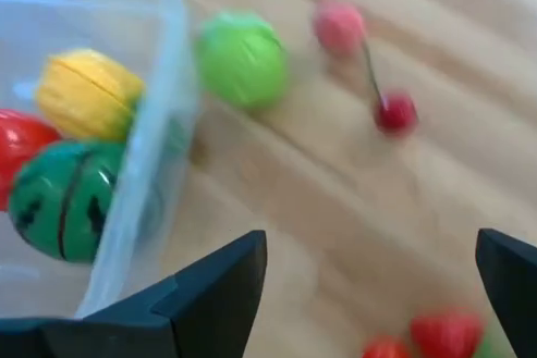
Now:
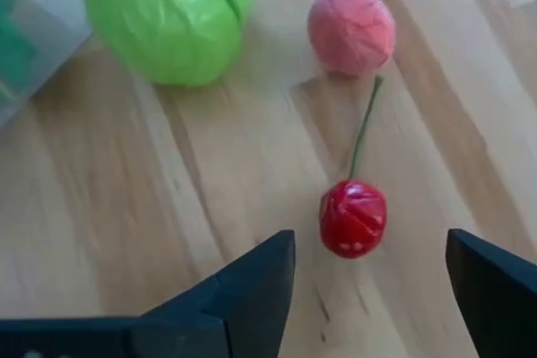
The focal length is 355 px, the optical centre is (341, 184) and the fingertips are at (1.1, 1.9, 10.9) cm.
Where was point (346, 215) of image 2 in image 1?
[391, 109]
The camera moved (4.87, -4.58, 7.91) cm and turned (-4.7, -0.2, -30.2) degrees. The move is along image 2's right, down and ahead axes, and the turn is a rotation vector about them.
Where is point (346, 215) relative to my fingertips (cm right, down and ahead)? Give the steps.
Same point in image 1: (391, 109)
Lens distortion: small
Without the rotation = (391, 109) rotated by (4.7, 0.2, 30.2) degrees = (432, 116)
Disparity in y = 116 - 215 = -99 px
Pixels from centre = 116 - 184 = -68 px
Depth = (focal length * move down - pixels from centre * move ahead) / disparity = (355 * (-4.58) - (-68) * 7.91) / (-99) = (-1625.9 - (-537.88)) / (-99) = -1088.02 / (-99) = 11.0 cm
Right of the camera = (x - centre x) * depth / focal length = (346 - 341) * 11.0 / 355 = 0.2 cm
Down from the camera = (y - centre y) * depth / focal length = (215 - 184) * 11.0 / 355 = 1.0 cm
From the fingertips = (right, down, depth) - fingertips = (0.2, 1.0, 11.0) - (1.1, 1.9, 10.9) = (-0.9, -0.9, 0.1) cm
Between the fingers? yes
